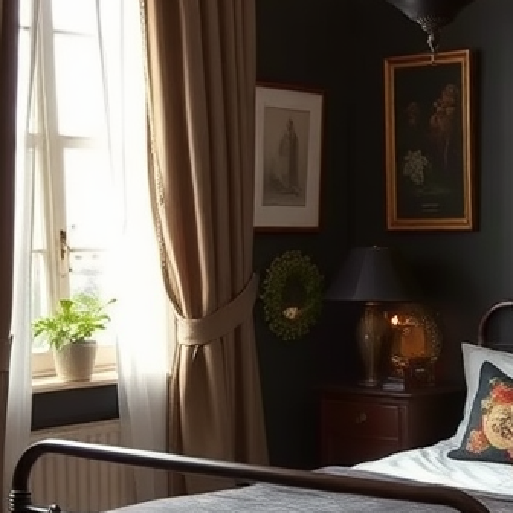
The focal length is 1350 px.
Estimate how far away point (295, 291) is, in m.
5.816
